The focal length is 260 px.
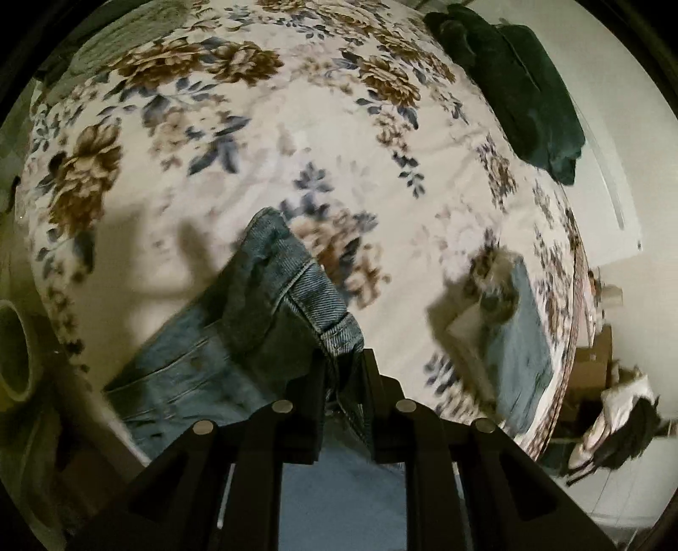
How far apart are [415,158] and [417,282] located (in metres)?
0.222

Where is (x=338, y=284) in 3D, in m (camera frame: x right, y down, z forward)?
(-0.003, -0.003, 0.316)

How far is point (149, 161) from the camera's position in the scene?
0.229 metres

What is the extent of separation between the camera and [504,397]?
35.3 cm

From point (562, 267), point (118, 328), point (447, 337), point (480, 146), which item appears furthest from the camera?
point (562, 267)

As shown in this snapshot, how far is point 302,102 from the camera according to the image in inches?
12.58

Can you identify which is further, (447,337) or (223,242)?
(447,337)

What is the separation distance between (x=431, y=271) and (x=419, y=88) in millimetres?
445

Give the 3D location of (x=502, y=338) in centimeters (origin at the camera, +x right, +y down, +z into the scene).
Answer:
(23.2, 7.4, 31.7)

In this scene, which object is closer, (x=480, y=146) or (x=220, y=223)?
(x=220, y=223)

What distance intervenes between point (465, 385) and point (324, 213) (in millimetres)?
365

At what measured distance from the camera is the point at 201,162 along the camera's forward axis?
0.258m

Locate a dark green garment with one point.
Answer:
(517, 89)

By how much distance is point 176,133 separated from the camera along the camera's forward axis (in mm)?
242

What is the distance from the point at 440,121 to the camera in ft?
1.504

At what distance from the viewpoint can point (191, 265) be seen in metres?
0.251

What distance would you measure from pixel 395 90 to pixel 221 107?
0.348m

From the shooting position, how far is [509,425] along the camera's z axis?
390 millimetres

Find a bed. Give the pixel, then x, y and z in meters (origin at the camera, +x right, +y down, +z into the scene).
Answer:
[263, 140], at (-0.101, -0.192, 0.290)
